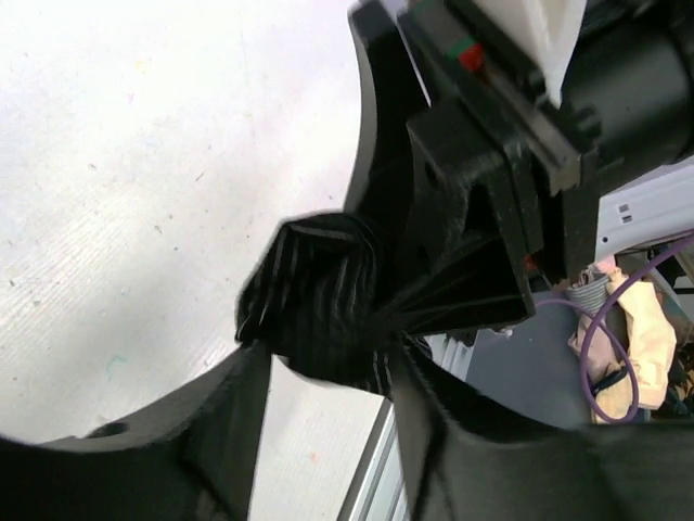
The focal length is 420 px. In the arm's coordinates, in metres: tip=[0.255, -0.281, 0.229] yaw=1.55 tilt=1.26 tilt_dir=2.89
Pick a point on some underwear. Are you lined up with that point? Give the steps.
Underwear: pixel (320, 315)
Spot straight below the gripper: (330, 333)
Offset right in the image ≈ -0.010 m
Offset up in the image ≈ 0.004 m
Image right, in the arm's axes = (cos(yaw), sin(yaw)) = (cos(1.55), sin(1.55)) = (0.021, 1.000)
Image up, in the arm's axes = (-sin(yaw), cos(yaw)) = (-1.000, 0.021)
Move = offset right × image right + offset up × image up = -0.010 × (0.021, 1.000) + 0.004 × (-1.000, 0.021) = (-0.004, -0.010) m
Goal = tip + move = (0.255, -0.281) + (-0.004, -0.010) = (0.251, -0.291) m
Distance to move = √((-0.004)² + (-0.010)²) = 0.011 m
Lined up (within 0.02 m)? 0.011 < 0.02, so yes
